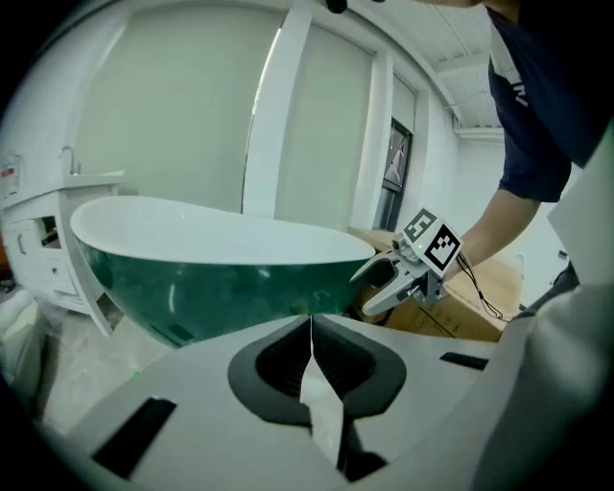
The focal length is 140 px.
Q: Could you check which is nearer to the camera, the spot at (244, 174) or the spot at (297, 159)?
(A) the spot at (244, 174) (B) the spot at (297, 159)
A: A
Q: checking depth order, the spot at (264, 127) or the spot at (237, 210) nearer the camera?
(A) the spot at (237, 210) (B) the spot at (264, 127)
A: B
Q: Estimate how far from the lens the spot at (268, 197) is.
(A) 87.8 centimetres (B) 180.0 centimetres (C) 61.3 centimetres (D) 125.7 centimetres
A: A
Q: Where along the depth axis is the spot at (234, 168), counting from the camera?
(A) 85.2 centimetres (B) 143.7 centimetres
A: A
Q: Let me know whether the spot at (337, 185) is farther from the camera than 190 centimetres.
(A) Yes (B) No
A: B
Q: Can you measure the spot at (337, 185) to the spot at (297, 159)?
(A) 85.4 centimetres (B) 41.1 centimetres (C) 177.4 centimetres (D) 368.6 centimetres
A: B
